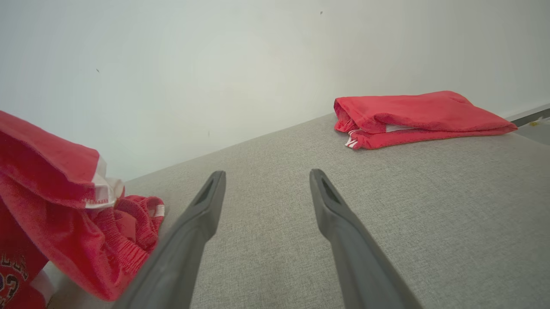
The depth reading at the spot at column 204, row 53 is 51.1 cm.
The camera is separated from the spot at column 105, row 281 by 17.2 cm.
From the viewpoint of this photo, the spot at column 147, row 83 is 52.8 cm away.
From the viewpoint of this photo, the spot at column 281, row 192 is 26.3 cm away.
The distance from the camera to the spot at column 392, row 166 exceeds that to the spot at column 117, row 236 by 6.0 cm.
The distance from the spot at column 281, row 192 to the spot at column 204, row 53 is 44.2 cm.
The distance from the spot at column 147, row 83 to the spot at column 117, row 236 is 47.6 cm.
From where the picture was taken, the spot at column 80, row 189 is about 17.4 cm away.
